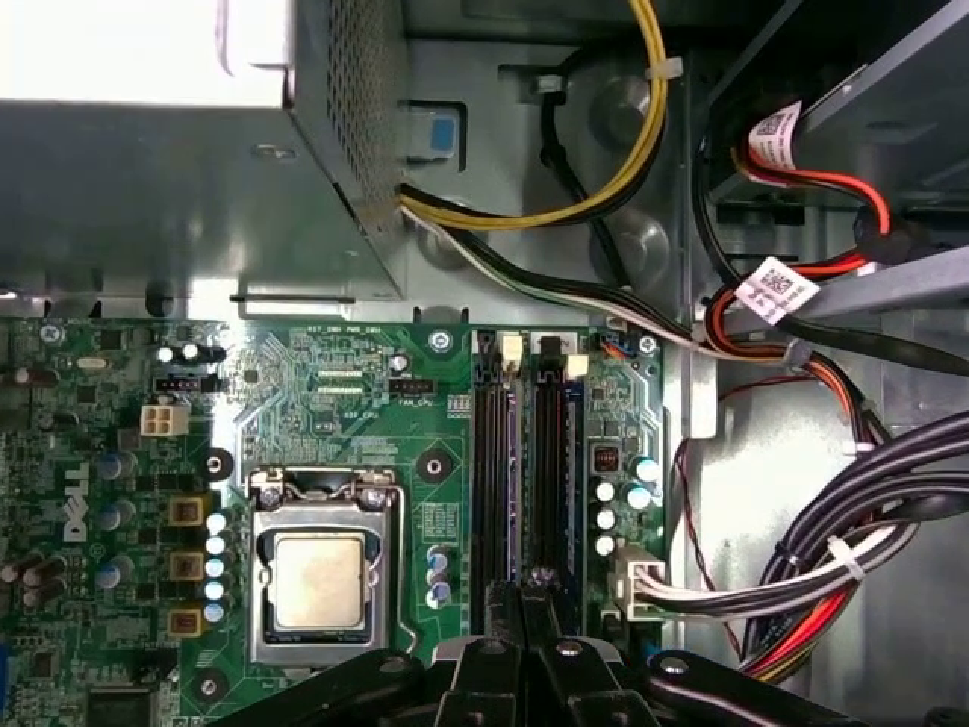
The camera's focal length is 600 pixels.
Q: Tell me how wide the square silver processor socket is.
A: 1.2 inches
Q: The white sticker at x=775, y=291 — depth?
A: 5.6 inches
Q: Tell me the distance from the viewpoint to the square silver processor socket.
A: 7.9 inches
